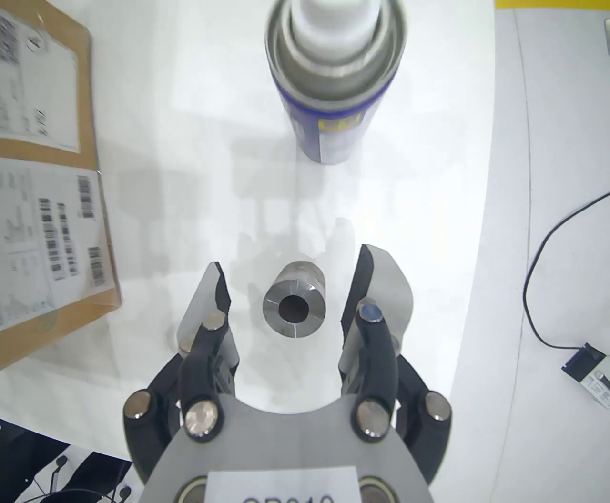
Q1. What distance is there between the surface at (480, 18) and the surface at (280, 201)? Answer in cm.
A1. roughly 18.8 cm

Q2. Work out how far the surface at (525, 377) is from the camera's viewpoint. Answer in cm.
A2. roughly 66.9 cm

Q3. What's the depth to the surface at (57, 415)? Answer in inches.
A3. roughly 10.0 in

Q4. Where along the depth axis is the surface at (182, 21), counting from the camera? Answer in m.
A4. roughly 0.158 m

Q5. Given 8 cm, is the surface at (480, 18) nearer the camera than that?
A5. no

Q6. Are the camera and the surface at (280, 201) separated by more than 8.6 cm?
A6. yes

